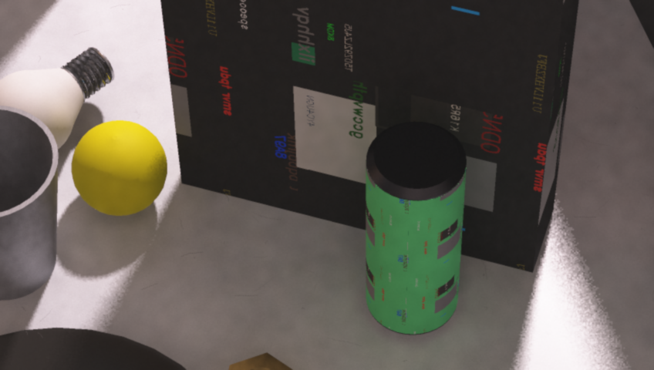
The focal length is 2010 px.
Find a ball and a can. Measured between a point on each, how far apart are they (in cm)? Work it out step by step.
Ball: pixel (119, 167), depth ≈ 116.4 cm
Can: pixel (413, 226), depth ≈ 106.4 cm
Offset in the image plane ≈ 16.9 cm
Depth offset = 116.4 - 106.4 = 10.0 cm
Total distance = sqrt(offset in the image plane^2 + depth offset^2) = sqrt(16.9^2 + 10.0^2) = 19.6 cm
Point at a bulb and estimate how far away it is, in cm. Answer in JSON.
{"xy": [58, 90], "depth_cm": 120.7}
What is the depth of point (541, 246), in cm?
118.7
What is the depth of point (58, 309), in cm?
116.4
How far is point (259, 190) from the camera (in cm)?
119.9
